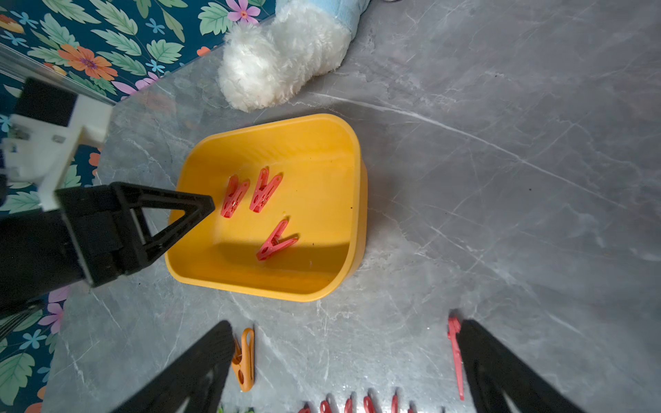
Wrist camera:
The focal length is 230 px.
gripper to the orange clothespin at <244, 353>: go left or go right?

left

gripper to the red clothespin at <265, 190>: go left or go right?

left

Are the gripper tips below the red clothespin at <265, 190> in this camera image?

yes

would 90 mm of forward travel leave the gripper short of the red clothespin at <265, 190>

yes

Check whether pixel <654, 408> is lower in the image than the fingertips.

yes

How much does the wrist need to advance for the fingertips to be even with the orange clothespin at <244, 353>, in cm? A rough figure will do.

10 cm

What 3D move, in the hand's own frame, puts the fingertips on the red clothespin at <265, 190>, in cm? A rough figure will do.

10 cm to the left, 4 cm down, 22 cm forward

